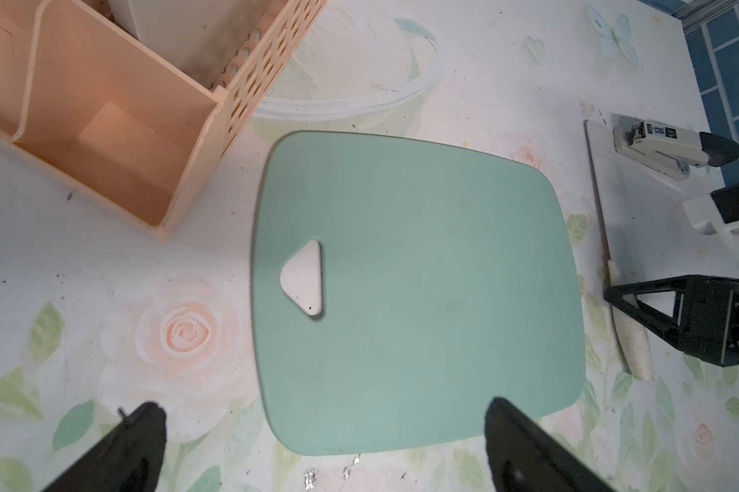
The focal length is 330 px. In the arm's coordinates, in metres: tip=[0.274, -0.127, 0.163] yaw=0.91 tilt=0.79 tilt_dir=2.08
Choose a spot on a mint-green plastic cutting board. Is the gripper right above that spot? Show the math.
Mint-green plastic cutting board: at (450, 324)
Going straight down, the gripper lands at: (247, 335)
Error right in the image ≈ 0.176 m
Error up in the image ≈ 0.001 m
Image right, in the arm's axes = (cos(yaw), sin(yaw)) = (cos(0.91), sin(0.91)) = (0.614, 0.790)
Image up, in the arm's axes = (-sin(yaw), cos(yaw)) = (-0.790, 0.614)
Move = error right * image right + error up * image up = 0.176 * (0.614, 0.790) + 0.001 * (-0.790, 0.614) = (0.107, 0.140) m
Target = tip + move = (0.274, -0.127) + (0.107, 0.140) = (0.381, 0.013) m
Distance to move = sqrt(0.107^2 + 0.140^2) = 0.176 m
Lined up (within 0.02 m)? 0.176 >= 0.02, so no
